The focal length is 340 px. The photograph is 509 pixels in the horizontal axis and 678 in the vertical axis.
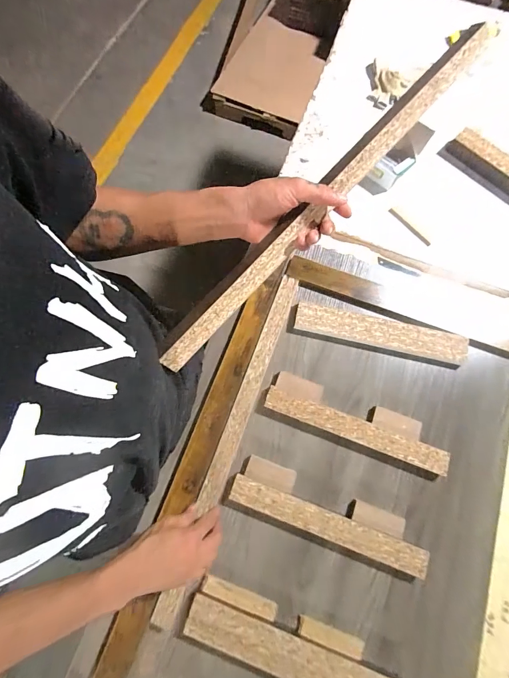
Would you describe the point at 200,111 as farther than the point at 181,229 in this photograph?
Yes

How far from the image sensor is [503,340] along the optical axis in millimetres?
626

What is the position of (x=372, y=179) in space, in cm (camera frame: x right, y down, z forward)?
(25.5, -34.4, 68.8)

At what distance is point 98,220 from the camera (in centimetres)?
36.2

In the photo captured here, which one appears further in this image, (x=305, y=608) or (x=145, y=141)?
(x=145, y=141)

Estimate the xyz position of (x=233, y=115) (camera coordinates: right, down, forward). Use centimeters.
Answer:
(-9.8, -112.3, 159.7)

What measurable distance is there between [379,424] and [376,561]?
0.196 meters

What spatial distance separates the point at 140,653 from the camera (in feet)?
1.831

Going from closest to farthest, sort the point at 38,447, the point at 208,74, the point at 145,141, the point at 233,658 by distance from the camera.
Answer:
the point at 38,447, the point at 233,658, the point at 208,74, the point at 145,141

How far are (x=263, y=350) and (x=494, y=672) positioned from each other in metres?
0.582

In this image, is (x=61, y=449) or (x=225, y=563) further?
(x=225, y=563)

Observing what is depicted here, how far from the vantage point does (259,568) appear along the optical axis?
0.567 metres

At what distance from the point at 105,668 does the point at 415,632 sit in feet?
1.483

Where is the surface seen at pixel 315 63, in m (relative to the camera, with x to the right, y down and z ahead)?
(0.318, -1.427, 1.606)

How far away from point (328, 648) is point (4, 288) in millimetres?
627

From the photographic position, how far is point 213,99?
1.553 meters

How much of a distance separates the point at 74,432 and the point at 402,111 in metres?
0.463

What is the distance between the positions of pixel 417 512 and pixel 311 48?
2060 mm

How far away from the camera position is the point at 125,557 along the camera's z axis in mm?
454

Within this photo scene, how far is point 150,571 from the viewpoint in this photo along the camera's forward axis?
1.513ft

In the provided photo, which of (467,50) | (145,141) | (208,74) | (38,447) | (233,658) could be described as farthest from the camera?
(145,141)

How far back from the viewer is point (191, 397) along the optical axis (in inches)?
22.99

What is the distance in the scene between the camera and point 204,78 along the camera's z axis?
1.573 metres
